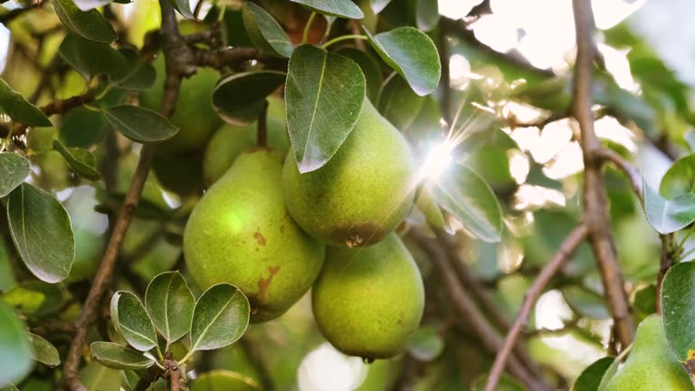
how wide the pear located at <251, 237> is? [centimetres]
7.7 centimeters

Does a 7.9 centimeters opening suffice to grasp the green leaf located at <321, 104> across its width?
yes

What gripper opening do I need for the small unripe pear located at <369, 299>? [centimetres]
5.8 centimeters

